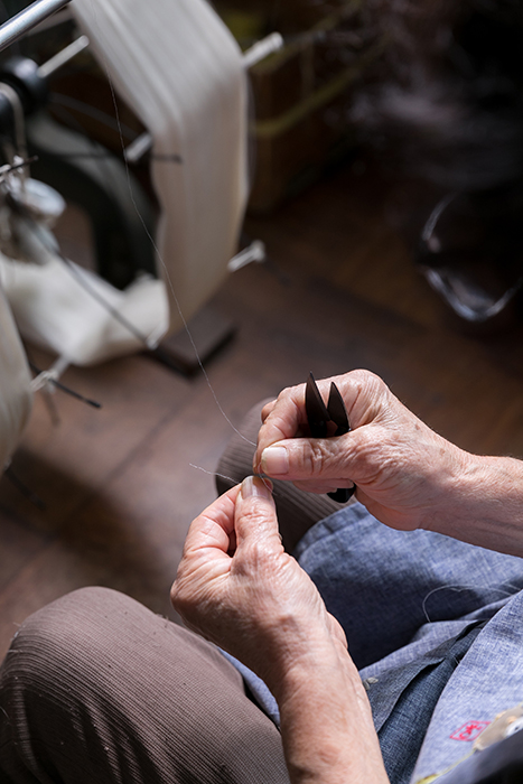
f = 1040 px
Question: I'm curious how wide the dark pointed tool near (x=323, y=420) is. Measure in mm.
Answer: 26 mm

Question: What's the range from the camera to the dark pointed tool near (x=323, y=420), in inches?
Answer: 27.5 in

